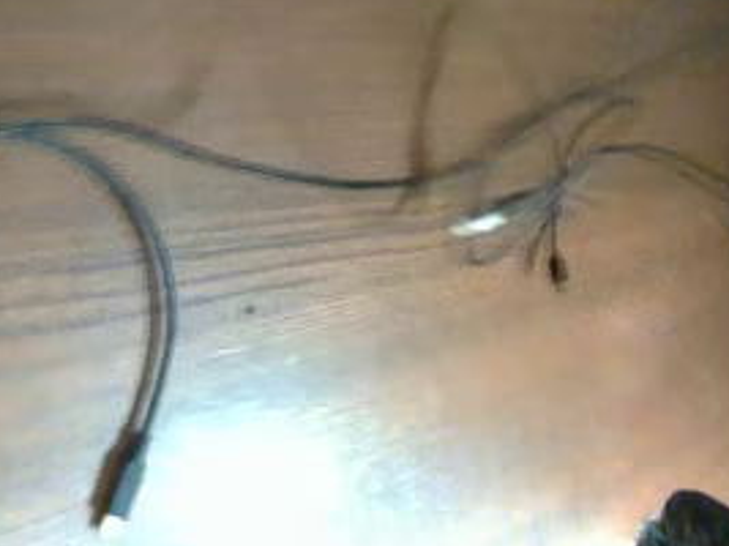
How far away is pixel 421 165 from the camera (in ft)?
1.58

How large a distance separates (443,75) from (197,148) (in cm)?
17.8

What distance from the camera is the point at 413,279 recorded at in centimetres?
48.1

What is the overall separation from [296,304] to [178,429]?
8.3 centimetres

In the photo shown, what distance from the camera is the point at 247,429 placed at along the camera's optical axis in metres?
0.40

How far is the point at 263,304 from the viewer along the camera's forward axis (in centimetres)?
40.1

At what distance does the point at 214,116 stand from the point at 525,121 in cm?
24.5

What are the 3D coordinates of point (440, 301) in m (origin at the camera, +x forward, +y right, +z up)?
(0.500, 0.040, -0.015)

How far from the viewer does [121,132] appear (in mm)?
340

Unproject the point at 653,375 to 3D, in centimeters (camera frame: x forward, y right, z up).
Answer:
(70.1, 21.2, -7.5)

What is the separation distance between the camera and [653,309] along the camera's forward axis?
2.289 feet

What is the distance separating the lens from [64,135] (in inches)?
12.62

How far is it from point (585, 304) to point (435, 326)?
6.45 inches

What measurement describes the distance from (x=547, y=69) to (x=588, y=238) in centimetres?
12.0

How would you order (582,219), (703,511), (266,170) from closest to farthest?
(703,511), (266,170), (582,219)

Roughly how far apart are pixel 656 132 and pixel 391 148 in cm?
30.8

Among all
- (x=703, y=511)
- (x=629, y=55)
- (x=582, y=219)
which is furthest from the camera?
(x=629, y=55)

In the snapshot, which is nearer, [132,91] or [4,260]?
[4,260]

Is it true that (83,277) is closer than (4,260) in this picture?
No

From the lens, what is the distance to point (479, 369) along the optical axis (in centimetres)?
53.0

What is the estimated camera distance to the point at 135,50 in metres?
0.34

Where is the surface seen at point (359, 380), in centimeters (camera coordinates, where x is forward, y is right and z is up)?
(45.2, -0.4, -5.4)

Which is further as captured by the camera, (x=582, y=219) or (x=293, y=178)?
(x=582, y=219)
